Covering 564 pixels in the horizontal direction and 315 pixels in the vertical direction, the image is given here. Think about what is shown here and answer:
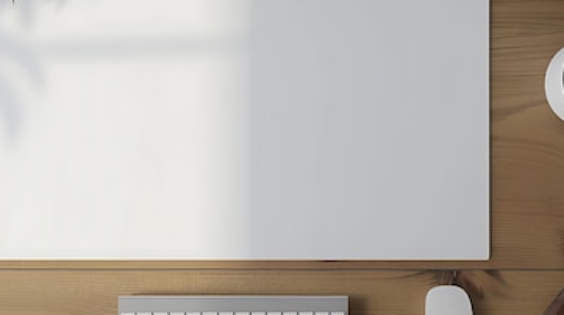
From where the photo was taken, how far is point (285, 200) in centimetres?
97

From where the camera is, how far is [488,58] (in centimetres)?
97

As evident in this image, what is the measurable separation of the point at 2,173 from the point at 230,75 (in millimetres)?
293

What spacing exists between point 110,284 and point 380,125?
1.22 ft

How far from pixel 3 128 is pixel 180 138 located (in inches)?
8.2

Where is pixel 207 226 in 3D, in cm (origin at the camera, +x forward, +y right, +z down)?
(97, -9, 8)

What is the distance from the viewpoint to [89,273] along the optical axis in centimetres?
98

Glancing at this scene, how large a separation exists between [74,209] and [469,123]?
475mm

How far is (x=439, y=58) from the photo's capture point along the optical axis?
3.17 ft

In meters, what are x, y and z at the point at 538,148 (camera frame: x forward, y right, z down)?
(0.99, 0.30, -0.01)

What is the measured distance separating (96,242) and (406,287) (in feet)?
1.22

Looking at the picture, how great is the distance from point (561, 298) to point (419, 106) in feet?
0.92

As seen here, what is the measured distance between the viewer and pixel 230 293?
986 millimetres

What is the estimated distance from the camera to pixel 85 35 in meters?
0.95

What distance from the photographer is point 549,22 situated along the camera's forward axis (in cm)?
98

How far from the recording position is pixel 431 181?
38.4 inches

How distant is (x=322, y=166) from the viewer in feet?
3.19

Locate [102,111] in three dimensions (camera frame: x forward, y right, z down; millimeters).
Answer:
(959, -211, -54)
